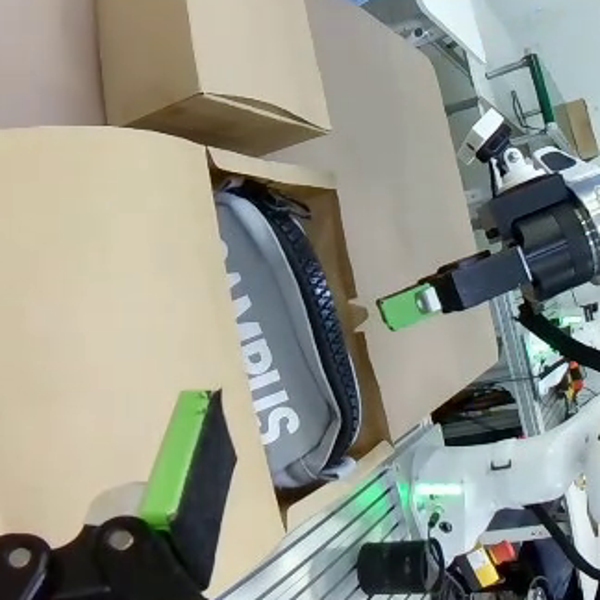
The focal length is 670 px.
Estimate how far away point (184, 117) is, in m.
0.44
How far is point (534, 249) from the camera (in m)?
0.49
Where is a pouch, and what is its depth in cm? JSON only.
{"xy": [278, 362], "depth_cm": 45.1}
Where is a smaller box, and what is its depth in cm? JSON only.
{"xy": [191, 10], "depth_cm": 41.1}
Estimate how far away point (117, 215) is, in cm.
32.2
